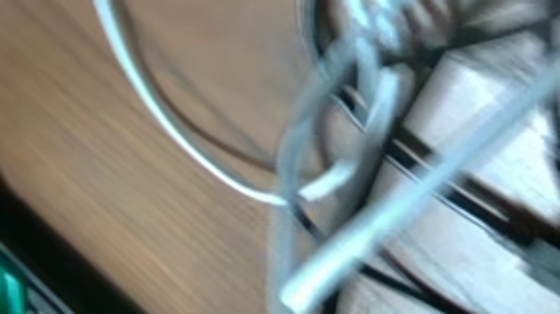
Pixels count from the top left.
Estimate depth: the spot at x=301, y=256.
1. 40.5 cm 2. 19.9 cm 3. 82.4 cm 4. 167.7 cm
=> 2.
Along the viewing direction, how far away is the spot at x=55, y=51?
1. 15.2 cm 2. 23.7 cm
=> 2.
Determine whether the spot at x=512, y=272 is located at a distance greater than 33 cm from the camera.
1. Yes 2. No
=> 2.
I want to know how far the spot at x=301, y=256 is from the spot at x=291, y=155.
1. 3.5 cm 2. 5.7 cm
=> 1.
